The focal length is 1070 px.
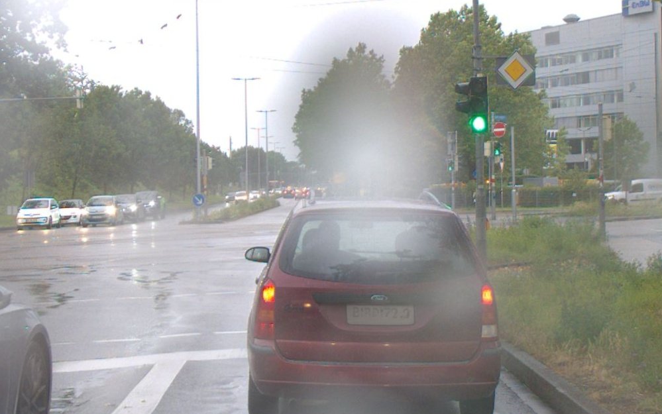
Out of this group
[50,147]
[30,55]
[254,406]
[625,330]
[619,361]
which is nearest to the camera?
[254,406]

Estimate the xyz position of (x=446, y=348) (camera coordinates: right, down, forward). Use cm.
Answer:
(70, 82, 648)

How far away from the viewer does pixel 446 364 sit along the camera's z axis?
6.51m

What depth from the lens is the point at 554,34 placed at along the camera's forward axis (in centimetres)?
1587

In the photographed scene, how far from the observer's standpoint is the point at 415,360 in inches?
251

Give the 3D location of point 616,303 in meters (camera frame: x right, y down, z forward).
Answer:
(2.91, 0.93, 10.91)

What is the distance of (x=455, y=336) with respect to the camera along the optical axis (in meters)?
6.46

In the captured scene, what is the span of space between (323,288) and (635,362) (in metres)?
3.09

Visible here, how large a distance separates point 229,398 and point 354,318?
882 millimetres

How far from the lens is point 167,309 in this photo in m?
6.51

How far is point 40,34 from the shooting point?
215 ft

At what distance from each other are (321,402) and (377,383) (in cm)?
37

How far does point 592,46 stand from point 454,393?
221 centimetres

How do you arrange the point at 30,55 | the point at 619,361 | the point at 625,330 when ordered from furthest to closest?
the point at 30,55
the point at 625,330
the point at 619,361

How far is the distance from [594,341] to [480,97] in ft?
25.1

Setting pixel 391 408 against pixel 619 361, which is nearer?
pixel 391 408

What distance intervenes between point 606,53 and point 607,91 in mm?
217

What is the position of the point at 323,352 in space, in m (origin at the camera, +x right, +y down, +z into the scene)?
(-0.04, 0.83, 6.43)

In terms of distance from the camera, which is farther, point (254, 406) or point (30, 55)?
point (30, 55)

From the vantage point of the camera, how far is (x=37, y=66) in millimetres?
67500

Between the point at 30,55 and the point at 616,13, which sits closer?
the point at 616,13

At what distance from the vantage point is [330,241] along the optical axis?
645 centimetres

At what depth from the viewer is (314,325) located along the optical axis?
6439mm
